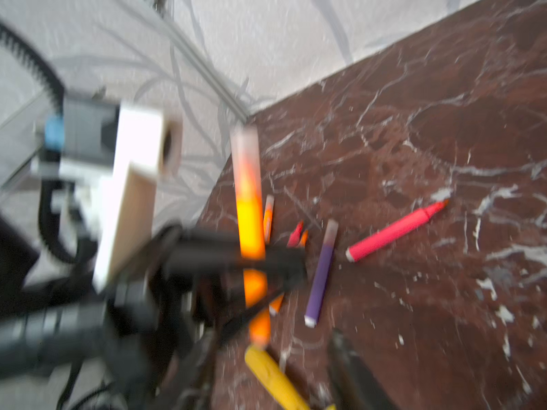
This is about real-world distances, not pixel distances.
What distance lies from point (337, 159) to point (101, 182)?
36.9 cm

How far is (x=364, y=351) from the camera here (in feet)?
0.78

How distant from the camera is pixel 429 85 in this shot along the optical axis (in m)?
0.37

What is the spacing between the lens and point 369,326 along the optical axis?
247mm

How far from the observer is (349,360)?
0.07 metres

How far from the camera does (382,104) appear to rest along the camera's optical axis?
0.42m

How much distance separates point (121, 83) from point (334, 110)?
1.724 ft

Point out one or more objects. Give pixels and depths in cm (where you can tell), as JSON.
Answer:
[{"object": "small capped orange pen", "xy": [267, 218]}, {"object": "purple pen", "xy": [320, 277], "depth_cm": 29.8}, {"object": "red-pink pen", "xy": [393, 231], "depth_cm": 27.3}]

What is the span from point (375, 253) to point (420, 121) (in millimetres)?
203

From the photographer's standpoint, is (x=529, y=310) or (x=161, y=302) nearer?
(x=161, y=302)

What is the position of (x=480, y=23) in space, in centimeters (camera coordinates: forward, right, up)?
(37.1, 32.4, 26.6)

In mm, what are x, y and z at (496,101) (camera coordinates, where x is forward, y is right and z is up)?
(291, 274, 119)

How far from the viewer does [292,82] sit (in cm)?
68.0

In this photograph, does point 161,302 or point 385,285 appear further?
point 385,285

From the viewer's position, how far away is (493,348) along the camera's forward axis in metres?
0.19

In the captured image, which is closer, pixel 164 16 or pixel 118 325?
pixel 118 325

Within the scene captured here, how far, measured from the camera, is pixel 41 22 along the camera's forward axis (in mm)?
473

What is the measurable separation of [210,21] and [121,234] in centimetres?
70.0
